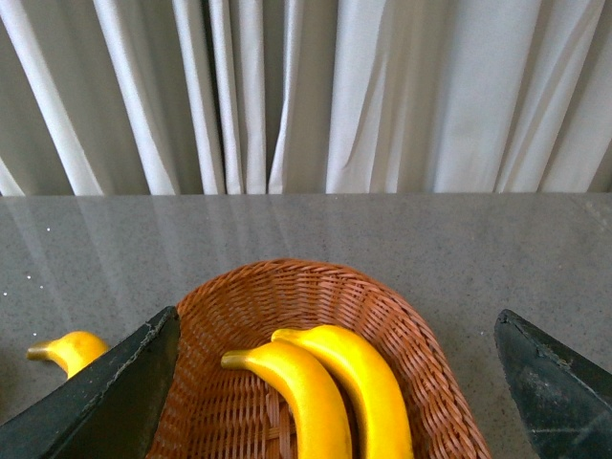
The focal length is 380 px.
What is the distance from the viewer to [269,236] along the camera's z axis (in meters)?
0.556

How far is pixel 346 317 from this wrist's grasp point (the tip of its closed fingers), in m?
0.290

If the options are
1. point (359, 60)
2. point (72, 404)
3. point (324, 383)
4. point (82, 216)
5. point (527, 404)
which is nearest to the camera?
point (72, 404)

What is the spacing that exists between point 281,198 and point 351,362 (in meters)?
0.396

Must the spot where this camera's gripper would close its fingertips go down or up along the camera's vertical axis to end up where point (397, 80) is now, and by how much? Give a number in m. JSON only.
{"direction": "up", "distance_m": 0.243}

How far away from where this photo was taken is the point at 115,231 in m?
0.571

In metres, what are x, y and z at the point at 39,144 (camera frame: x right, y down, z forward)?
(-0.454, -0.152, 0.642)

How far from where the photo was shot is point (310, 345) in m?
0.331

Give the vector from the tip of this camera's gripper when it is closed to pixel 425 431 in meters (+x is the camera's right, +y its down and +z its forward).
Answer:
(0.079, 0.122, 0.176)

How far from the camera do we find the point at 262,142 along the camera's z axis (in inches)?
24.17

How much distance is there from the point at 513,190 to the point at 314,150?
351mm

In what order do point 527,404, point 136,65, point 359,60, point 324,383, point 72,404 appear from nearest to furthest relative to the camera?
point 72,404 → point 527,404 → point 324,383 → point 359,60 → point 136,65

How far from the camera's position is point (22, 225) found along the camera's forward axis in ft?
1.936

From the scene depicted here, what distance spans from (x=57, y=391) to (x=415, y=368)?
287 millimetres

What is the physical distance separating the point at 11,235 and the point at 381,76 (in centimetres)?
58.9

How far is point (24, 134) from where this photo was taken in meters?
0.629

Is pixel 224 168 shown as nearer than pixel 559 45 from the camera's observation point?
No

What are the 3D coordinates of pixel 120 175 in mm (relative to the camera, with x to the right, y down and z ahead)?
(-336, -106, 687)

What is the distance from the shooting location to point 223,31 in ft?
1.688

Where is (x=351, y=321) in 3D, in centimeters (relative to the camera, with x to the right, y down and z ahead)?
(4.5, 8.7, 37.9)

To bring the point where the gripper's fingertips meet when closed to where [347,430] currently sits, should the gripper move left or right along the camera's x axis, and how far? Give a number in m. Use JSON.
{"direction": "right", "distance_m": 0.021}

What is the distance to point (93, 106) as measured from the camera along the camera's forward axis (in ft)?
2.018

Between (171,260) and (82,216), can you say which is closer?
(171,260)

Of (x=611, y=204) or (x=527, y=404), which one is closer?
(x=527, y=404)

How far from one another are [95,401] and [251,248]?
0.470 m

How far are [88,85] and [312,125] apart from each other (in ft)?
1.181

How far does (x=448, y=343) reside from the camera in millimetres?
387
